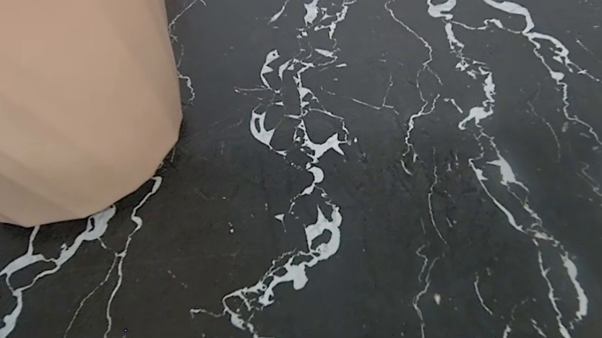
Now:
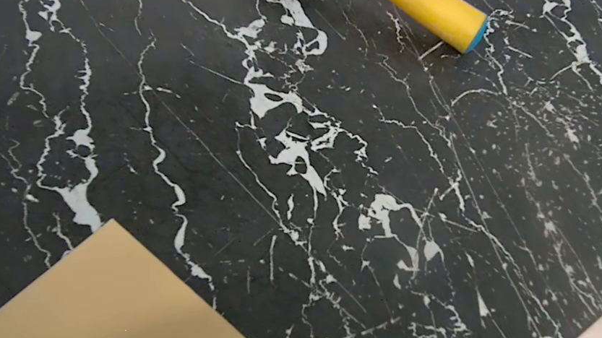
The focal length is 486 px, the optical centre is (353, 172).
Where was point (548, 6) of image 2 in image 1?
out of view
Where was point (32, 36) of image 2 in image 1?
[557, 76]
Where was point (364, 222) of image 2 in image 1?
out of view
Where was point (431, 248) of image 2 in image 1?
out of view
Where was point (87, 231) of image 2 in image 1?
out of view
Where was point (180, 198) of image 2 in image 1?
out of view
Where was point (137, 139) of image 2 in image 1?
out of view
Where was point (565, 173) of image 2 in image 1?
out of view
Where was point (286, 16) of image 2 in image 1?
out of view
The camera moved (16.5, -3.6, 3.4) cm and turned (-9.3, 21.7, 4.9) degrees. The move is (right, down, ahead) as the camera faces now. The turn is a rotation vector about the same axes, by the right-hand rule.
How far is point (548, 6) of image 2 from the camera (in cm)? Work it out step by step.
In image 1: out of view, so can't triangulate
Estimated depth ~ 35.4 cm
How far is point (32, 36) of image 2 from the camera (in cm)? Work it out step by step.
In image 1: (557, 76)
Lens distortion: small, but non-square pixels can throw off triangulation
Estimated depth ~ 24.8 cm
